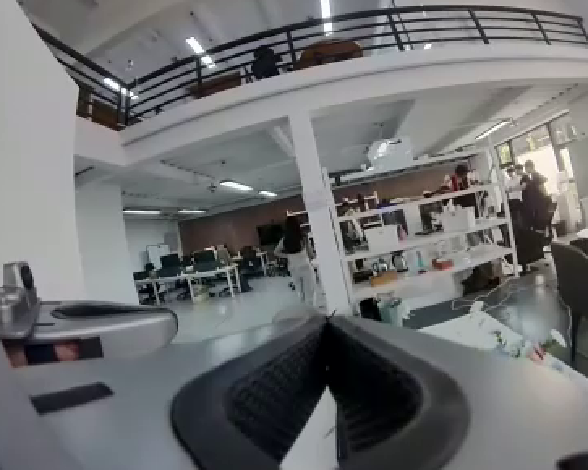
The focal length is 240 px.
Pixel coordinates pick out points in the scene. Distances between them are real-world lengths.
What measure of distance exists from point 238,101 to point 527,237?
4.042 metres

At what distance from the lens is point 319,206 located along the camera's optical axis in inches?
98.29

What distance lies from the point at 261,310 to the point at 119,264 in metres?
2.749

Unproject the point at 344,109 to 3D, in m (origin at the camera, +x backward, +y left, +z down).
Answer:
(-2.473, -0.547, -1.411)

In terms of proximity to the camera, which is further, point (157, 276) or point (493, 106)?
point (157, 276)

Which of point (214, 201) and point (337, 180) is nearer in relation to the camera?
point (337, 180)

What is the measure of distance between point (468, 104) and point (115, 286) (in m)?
6.917

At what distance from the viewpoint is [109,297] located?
3.813 metres

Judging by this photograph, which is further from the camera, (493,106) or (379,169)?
(493,106)

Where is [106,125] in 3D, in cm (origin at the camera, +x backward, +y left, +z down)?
(-294.3, 278.8, -147.2)

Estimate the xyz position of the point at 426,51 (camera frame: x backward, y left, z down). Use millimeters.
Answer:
(-1986, -1438, -2021)

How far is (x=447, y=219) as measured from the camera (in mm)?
2362

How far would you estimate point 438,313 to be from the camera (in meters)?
2.182

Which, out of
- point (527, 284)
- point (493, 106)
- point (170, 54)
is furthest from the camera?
point (170, 54)

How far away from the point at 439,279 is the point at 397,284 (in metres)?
0.656

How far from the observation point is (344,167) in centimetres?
587.4

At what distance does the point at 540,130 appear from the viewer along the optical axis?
11.995 feet

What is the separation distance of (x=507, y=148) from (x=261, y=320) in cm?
730.4

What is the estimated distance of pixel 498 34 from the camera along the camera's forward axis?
200.2cm

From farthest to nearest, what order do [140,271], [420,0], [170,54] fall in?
[140,271], [170,54], [420,0]

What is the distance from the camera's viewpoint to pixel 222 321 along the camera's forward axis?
4.265m

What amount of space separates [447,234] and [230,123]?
106.33 inches

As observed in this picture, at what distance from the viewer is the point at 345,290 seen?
254.0 cm
